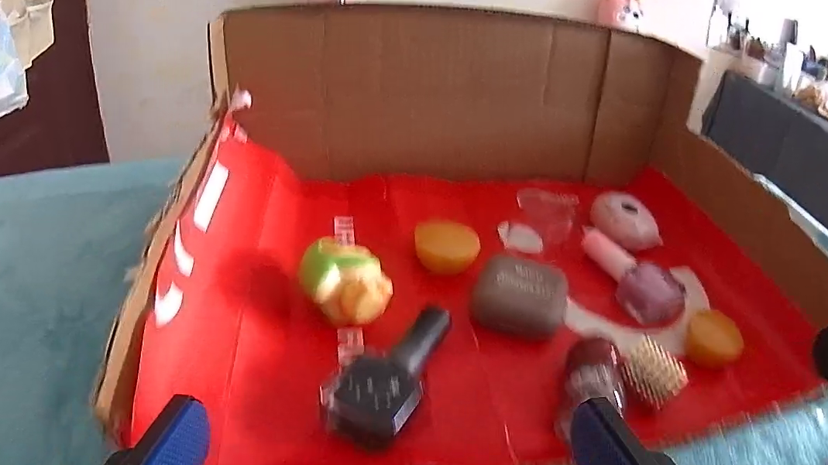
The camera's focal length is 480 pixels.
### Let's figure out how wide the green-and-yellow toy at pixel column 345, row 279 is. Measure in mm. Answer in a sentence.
The breadth of the green-and-yellow toy at pixel column 345, row 279 is about 38 mm.

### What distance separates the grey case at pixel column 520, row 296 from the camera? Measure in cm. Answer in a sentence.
The grey case at pixel column 520, row 296 appears at a camera distance of 23.2 cm.

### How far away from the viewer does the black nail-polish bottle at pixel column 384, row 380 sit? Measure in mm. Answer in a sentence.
In this image, the depth of the black nail-polish bottle at pixel column 384, row 380 is roughly 188 mm.

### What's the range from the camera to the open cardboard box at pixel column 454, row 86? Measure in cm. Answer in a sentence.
The distance between the lens and the open cardboard box at pixel column 454, row 86 is 32.4 cm.

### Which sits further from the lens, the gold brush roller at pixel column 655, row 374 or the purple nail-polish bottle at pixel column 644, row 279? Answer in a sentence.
Looking at the purple nail-polish bottle at pixel column 644, row 279 and the gold brush roller at pixel column 655, row 374, the one further back is the purple nail-polish bottle.

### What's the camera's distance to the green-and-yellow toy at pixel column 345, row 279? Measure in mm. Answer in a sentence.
From where the picture was taken, the green-and-yellow toy at pixel column 345, row 279 is about 222 mm away.

